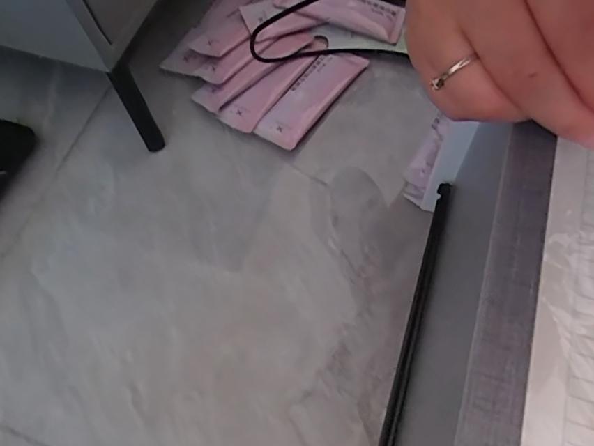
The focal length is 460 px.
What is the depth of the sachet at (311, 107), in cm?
53.7
